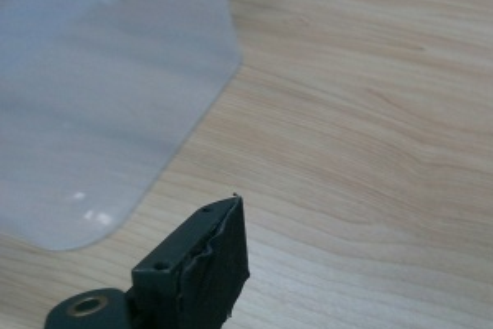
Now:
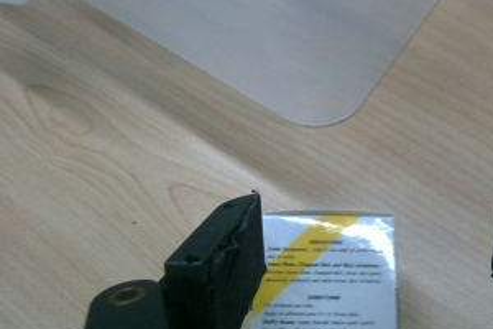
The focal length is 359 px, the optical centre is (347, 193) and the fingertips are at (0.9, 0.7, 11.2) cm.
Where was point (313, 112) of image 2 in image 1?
[74, 234]
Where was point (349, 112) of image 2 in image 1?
[115, 225]
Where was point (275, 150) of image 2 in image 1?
[27, 284]
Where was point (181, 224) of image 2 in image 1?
out of view
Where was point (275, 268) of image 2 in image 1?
out of view
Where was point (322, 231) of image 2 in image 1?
out of view
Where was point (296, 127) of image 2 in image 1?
[56, 253]
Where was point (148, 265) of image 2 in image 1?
out of view
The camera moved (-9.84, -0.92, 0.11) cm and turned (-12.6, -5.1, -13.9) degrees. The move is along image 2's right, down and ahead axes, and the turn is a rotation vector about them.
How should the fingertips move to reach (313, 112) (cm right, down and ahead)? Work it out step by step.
Same point in image 1: (74, 234)
Lens distortion: small
With the camera's turn undone = (74, 234) rotated by (12.6, 5.1, 13.9) degrees = (124, 95)
Disparity in x = 124 - 313 = -189 px
Pixels from centre = 124 - 347 = -223 px
Depth = (focal length * move right - pixels from centre * move ahead) / disparity = (359 * (-9.84) - (-223) * 0.11) / (-189) = (-3532.56 - (-24.53)) / (-189) = -3508.03 / (-189) = 18.6 cm
Right of the camera = (x - centre x) * depth / focal length = (313 - 347) * 18.6 / 359 = -1.8 cm
Down from the camera = (y - centre y) * depth / focal length = (112 - 193) * 18.6 / 359 = -4.2 cm
Offset = (right, down, depth) - fingertips = (-1.8, -4.2, 18.6) - (0.9, 0.7, 11.2) = (-2.7, -4.9, 7.4) cm
Between the fingers? no
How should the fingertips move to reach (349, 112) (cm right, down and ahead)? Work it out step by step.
Same point in image 1: (115, 225)
Lens distortion: small
With the camera's turn undone = (115, 225) rotated by (12.6, 5.1, 13.9) degrees = (162, 95)
Disparity in x = 162 - 349 = -187 px
Pixels from centre = 162 - 347 = -185 px
Depth = (focal length * move right - pixels from centre * move ahead) / disparity = (359 * (-9.84) - (-185) * 0.11) / (-187) = (-3532.56 - (-20.35)) / (-187) = -3512.21 / (-187) = 18.8 cm
Right of the camera = (x - centre x) * depth / focal length = (349 - 347) * 18.8 / 359 = 0.1 cm
Down from the camera = (y - centre y) * depth / focal length = (112 - 193) * 18.8 / 359 = -4.2 cm
Offset = (right, down, depth) - fingertips = (0.1, -4.2, 18.8) - (0.9, 0.7, 11.2) = (-0.8, -4.9, 7.6) cm
Between the fingers? no
